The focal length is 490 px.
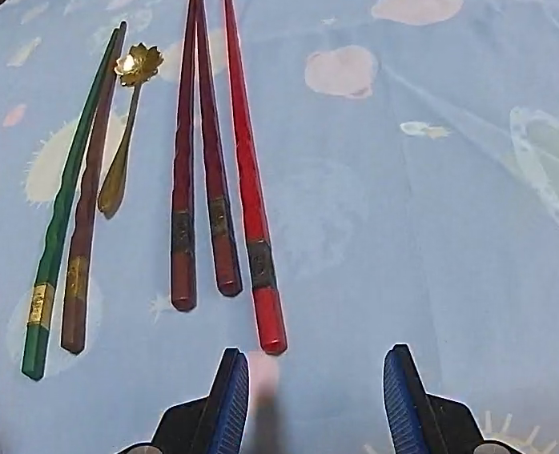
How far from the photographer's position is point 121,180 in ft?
0.696

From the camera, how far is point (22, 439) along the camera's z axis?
0.493ft

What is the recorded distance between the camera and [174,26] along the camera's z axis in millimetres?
289

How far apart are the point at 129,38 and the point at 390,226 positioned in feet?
0.743

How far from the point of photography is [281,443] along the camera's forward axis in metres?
0.130

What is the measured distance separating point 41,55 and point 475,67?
30.1 centimetres

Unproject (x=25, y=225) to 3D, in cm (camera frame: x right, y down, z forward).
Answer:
(-12.3, -0.1, 21.7)

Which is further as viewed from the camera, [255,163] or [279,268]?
[255,163]

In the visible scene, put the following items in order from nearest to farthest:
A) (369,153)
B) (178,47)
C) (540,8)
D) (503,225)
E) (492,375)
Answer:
(492,375) < (503,225) < (369,153) < (540,8) < (178,47)

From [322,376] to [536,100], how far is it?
0.139 meters

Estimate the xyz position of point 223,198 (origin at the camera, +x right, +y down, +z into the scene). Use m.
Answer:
(-0.021, -0.011, 0.187)

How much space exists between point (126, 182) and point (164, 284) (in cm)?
6.2

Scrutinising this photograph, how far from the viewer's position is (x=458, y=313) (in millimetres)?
138

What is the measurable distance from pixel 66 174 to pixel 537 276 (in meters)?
0.206

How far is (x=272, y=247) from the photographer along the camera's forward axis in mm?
172

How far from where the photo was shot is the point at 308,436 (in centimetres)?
12.9

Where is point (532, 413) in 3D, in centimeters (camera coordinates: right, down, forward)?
(6.7, 5.0, 11.4)

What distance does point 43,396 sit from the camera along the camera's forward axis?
159 mm

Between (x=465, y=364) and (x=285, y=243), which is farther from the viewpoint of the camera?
(x=285, y=243)

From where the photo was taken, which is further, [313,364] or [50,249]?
[50,249]

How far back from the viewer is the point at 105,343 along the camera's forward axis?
16.6 centimetres

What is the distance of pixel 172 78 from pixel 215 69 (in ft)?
0.081

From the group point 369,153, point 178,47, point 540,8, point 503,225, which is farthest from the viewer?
point 178,47
